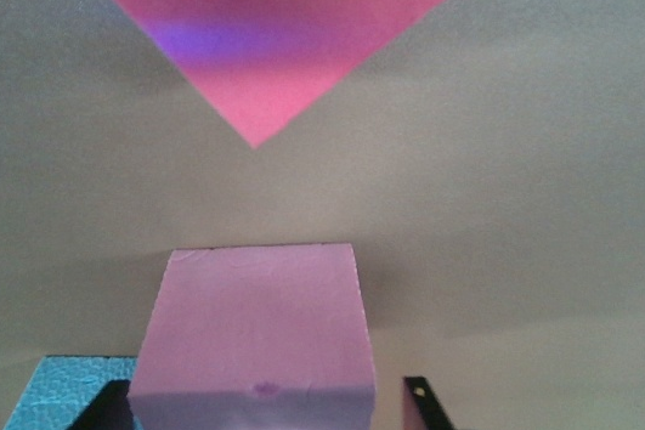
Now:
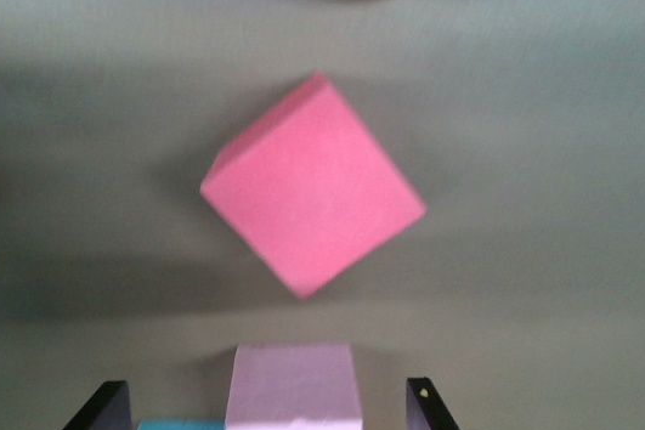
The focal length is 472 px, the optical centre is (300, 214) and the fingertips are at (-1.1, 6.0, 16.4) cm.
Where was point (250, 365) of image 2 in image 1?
[190, 276]
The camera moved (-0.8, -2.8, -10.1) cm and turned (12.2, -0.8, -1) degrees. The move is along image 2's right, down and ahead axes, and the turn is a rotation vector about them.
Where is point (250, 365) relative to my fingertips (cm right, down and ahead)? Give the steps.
Match in image 1: (190, 276)
Lens distortion: small
Without the rotation = (190, 276) rotated by (-12.2, 0.8, 1) degrees = (189, 380)
Shift in x = 189 - 250 = -61 px
Pixels from centre = 189 - 300 = -111 px
Depth = (focal length · move right - pixels from centre · move ahead) / shift = (472 · (-0.8) - (-111) · (-10.1)) / (-61) = (-377.6 - 1121.1) / (-61) = -1498.7 / (-61) = 24.6 cm
Right of the camera = (x - centre x) · depth / focal length = (250 - 300) · 24.6 / 472 = -2.6 cm
Down from the camera = (y - centre y) · depth / focal length = (365 - 214) · 24.6 / 472 = 7.9 cm
Offset = (right, down, depth) - fingertips = (-2.6, 7.9, 24.6) - (-1.1, 6.0, 16.4) = (-1.5, 1.9, 8.2) cm
Is that point where the fingertips would close? no
